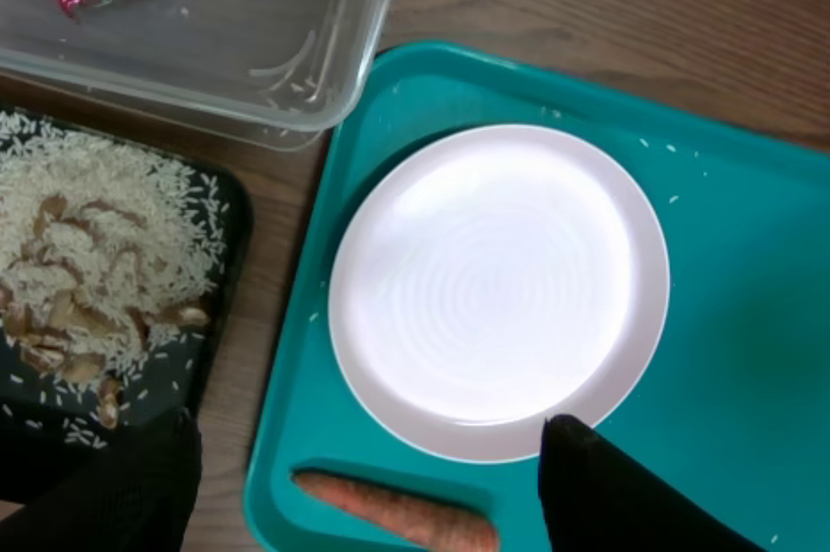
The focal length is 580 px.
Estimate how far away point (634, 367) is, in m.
0.328
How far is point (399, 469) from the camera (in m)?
0.340
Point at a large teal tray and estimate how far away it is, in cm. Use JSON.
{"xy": [781, 410], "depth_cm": 36.3}
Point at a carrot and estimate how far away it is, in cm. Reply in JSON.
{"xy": [396, 506], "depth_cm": 32.7}
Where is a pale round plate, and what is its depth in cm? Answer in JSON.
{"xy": [503, 275], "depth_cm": 31.7}
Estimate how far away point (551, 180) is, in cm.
30.7
